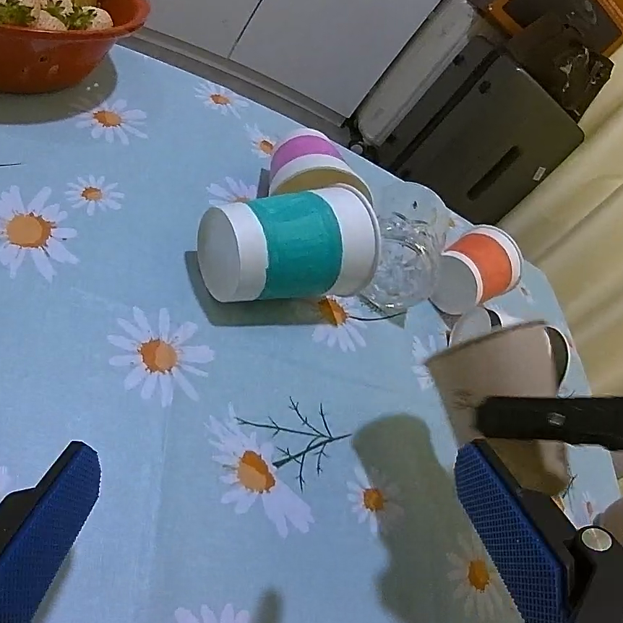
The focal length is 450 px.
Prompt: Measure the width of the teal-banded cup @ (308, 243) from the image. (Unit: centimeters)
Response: about 5.8 cm

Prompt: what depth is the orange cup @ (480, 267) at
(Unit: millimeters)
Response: about 354 mm

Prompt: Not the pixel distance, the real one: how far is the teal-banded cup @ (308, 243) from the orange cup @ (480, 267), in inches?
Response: about 7.6 in

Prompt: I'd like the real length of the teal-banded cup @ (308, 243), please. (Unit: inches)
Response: about 4.2 in

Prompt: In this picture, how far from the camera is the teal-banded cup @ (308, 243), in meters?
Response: about 0.239 m

